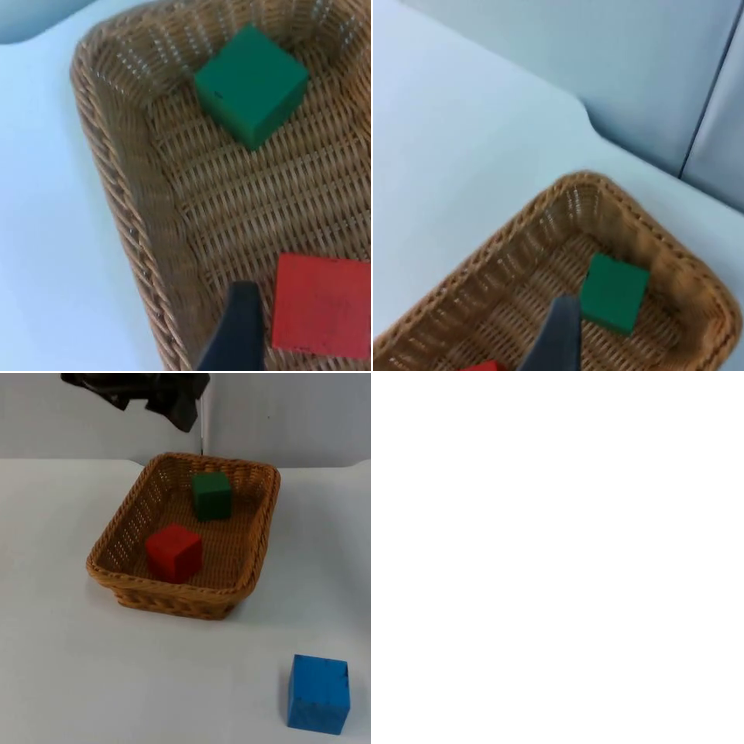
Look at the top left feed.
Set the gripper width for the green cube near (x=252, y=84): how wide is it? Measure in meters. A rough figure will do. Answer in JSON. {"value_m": 0.07}
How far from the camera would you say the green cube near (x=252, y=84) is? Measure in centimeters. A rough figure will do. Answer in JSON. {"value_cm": 32}
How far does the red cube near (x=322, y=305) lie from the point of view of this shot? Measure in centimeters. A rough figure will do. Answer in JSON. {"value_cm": 28}
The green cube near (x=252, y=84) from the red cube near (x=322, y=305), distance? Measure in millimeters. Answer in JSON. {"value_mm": 131}
